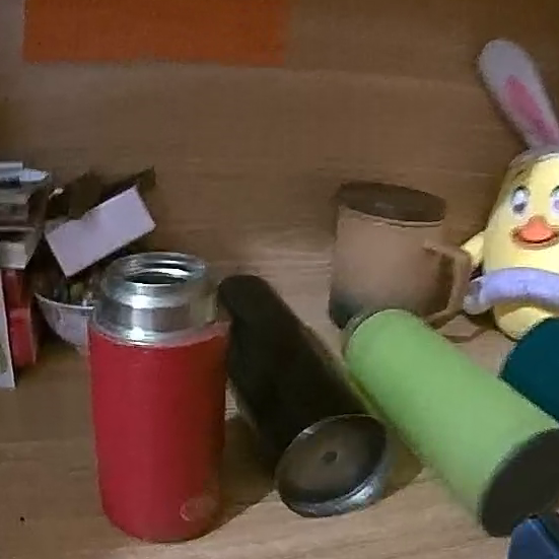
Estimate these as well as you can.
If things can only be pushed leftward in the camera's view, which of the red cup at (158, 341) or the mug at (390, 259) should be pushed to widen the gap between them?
the red cup
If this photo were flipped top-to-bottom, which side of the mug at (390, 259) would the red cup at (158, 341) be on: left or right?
left
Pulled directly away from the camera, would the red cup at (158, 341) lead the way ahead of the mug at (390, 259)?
no
